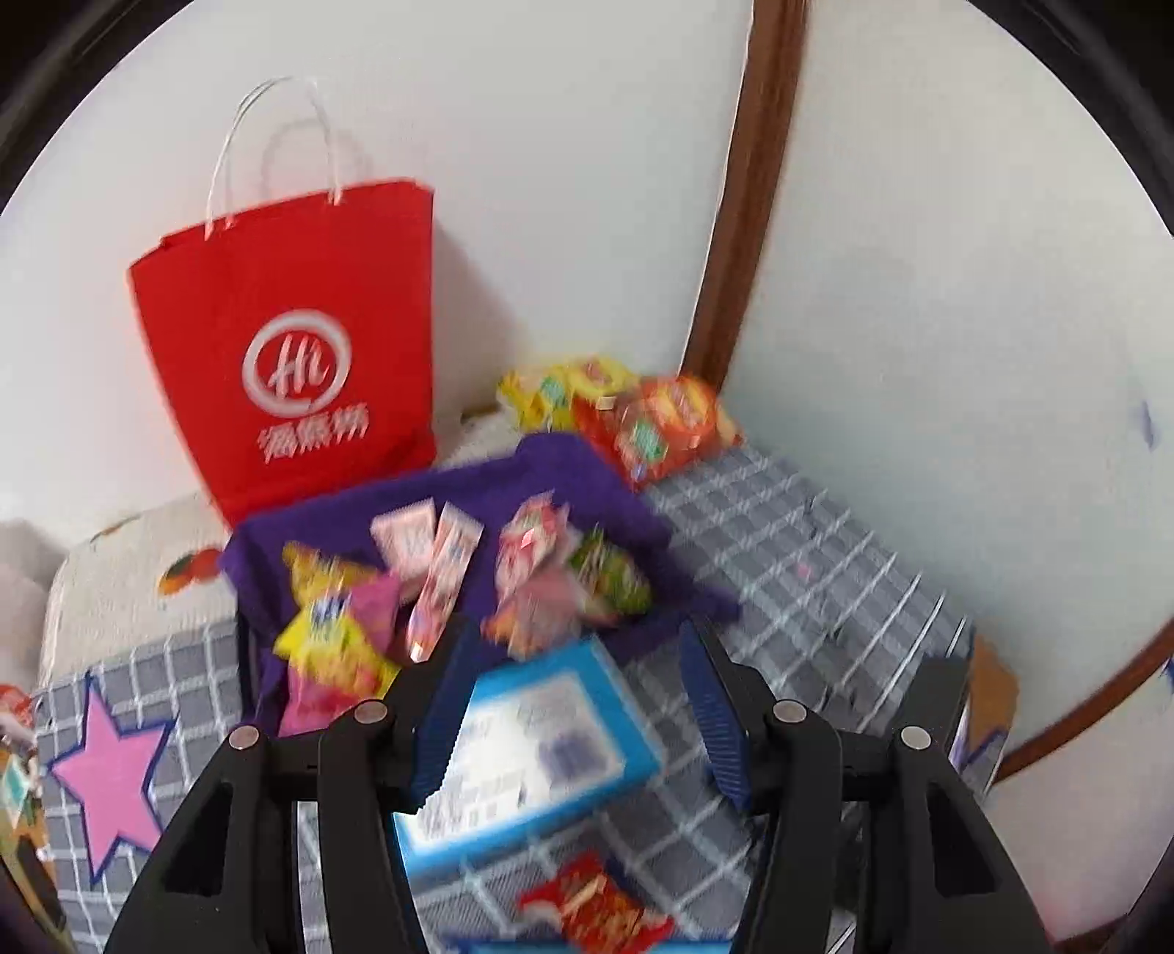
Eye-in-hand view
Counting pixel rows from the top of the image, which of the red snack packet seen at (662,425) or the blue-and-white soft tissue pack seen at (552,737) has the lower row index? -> The red snack packet.
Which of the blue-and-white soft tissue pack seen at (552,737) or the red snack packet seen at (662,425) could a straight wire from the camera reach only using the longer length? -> The red snack packet.
